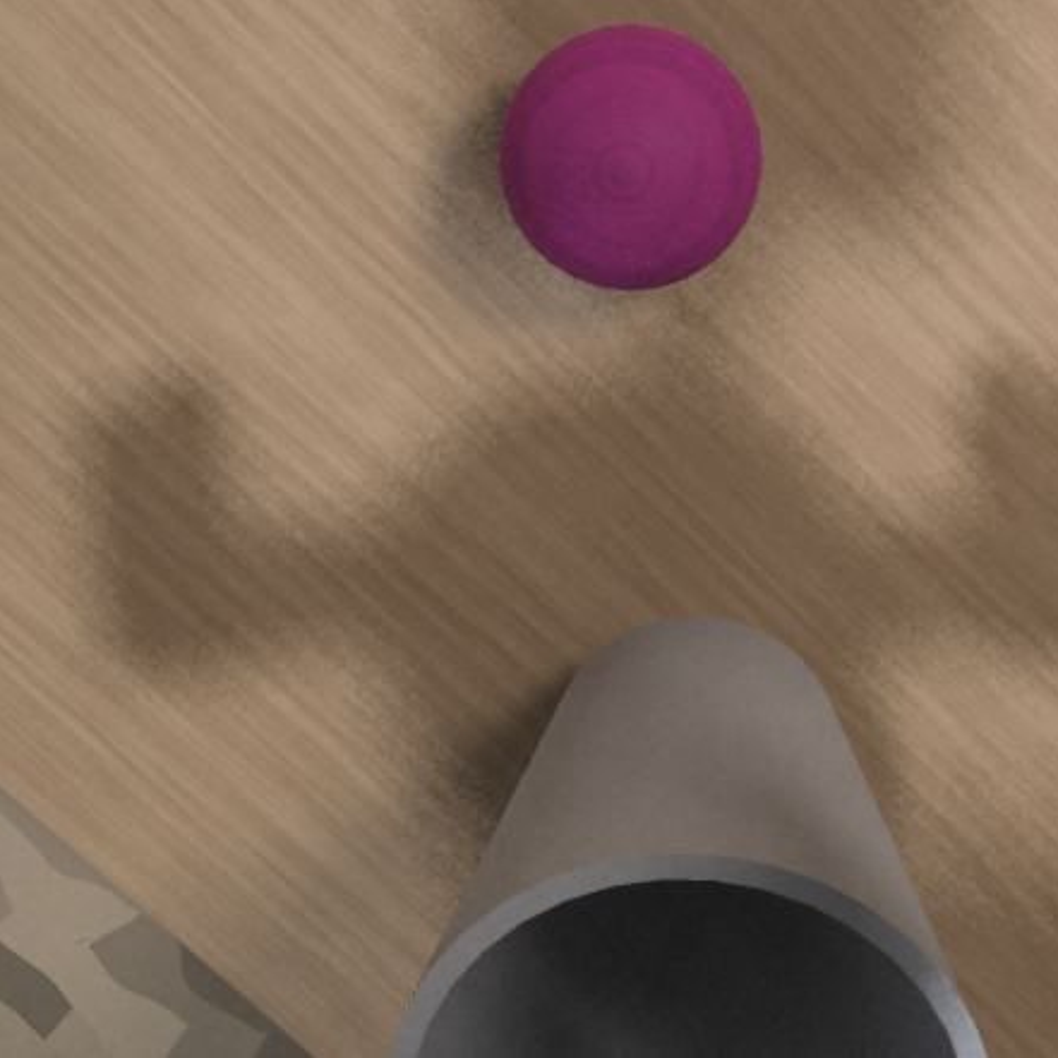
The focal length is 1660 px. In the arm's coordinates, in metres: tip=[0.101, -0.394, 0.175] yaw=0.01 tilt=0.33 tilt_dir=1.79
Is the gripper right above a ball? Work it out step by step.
Ball: pixel (629, 157)
Spot straight below the gripper: (598, 357)
Error right in the picture ≈ 0.007 m
Error up in the picture ≈ 0.034 m
Picture right, in the arm's axes = (cos(yaw), sin(yaw)) = (cos(0.01), sin(0.01)) = (1.000, 0.010)
Picture up, in the arm's axes = (-sin(yaw), cos(yaw)) = (-0.010, 1.000)
Move = error right · picture right + error up · picture up = 0.007 · (1.000, 0.010) + 0.034 · (-0.010, 1.000) = (0.007, 0.034) m
New position = tip + move = (0.101, -0.394) + (0.007, 0.034) = (0.108, -0.360) m
Length of the move = √(0.007² + 0.034²) = 0.035 m
Lined up (within 0.02 m)? 0.035 ≥ 0.02, so no
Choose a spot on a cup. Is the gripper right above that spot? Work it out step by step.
Cup: pixel (689, 797)
Spot straight below the gripper: (598, 357)
Error right in the picture ≈ 0.015 m
Error up in the picture ≈ -0.034 m
Picture right, in the arm's axes = (cos(yaw), sin(yaw)) = (cos(0.01), sin(0.01)) = (1.000, 0.010)
Picture up, in the arm's axes = (-sin(yaw), cos(yaw)) = (-0.010, 1.000)
Move = error right · picture right + error up · picture up = 0.015 · (1.000, 0.010) + (-0.034) · (-0.010, 1.000) = (0.015, -0.034) m
New position = tip + move = (0.101, -0.394) + (0.015, -0.034) = (0.116, -0.428) m
Length of the move = √(0.015² + (-0.034)²) = 0.037 m
Lined up (within 0.02 m)? 0.037 ≥ 0.02, so no
